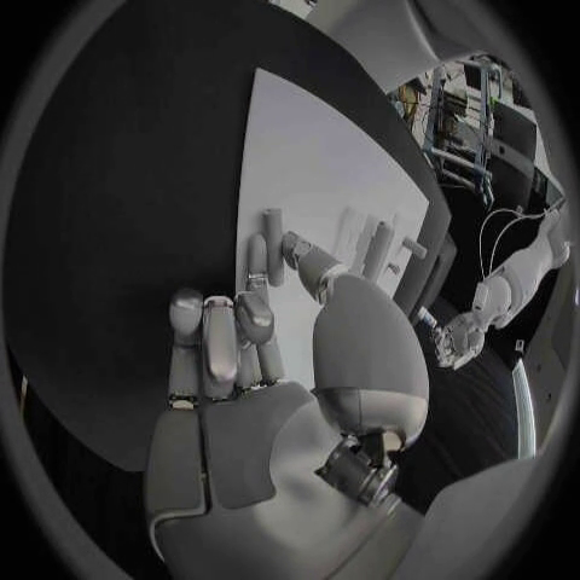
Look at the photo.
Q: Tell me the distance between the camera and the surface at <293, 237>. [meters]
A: about 0.116m
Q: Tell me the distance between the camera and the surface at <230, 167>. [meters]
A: about 0.096m
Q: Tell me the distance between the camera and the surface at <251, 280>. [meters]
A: about 0.122m
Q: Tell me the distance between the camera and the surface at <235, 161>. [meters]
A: about 0.096m
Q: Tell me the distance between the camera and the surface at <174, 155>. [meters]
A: about 0.075m
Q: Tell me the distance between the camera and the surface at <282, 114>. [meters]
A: about 0.090m
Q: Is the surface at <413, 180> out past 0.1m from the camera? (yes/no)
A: yes
